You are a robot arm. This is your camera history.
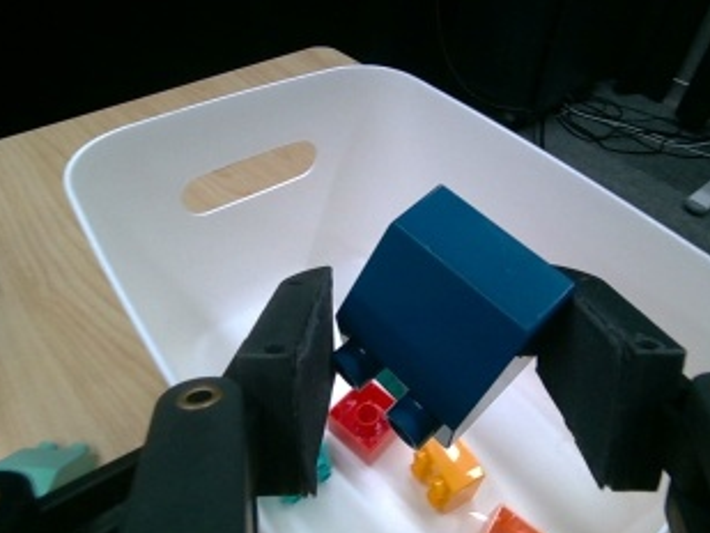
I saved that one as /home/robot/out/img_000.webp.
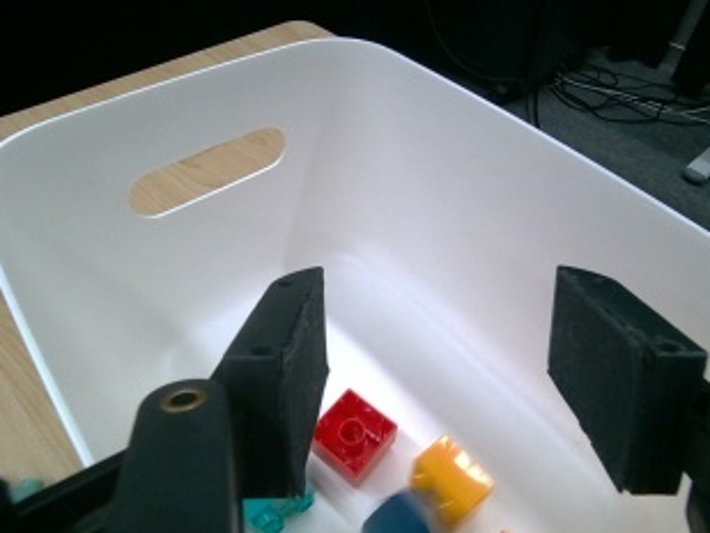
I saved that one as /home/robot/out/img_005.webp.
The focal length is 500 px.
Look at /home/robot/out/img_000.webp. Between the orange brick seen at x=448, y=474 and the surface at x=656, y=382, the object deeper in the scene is the orange brick seen at x=448, y=474.
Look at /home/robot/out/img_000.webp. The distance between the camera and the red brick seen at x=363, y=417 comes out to 267 mm.
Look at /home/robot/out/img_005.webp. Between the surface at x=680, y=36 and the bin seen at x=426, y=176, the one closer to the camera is the bin seen at x=426, y=176.
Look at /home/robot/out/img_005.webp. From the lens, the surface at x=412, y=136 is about 249 mm away.
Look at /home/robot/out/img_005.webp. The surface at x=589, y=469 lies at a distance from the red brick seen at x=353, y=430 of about 125 mm.
